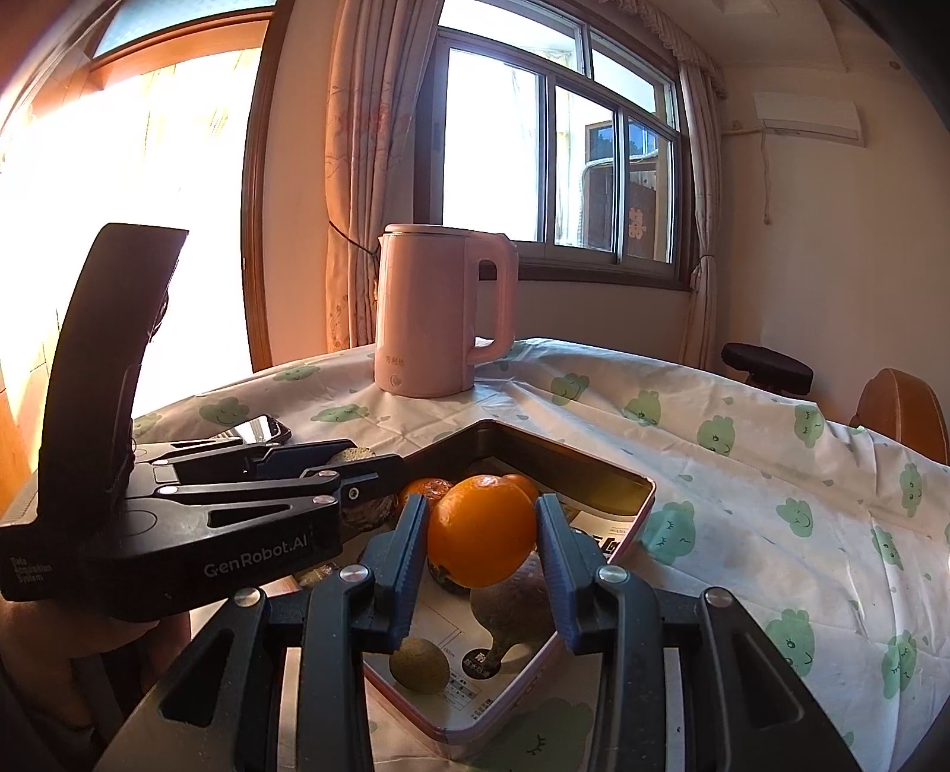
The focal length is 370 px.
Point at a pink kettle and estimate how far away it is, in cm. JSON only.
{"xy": [427, 352], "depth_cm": 44.1}
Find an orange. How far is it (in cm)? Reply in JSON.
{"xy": [483, 529], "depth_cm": 10.5}
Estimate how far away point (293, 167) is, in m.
0.778
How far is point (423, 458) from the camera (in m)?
0.253
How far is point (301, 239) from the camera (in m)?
0.886
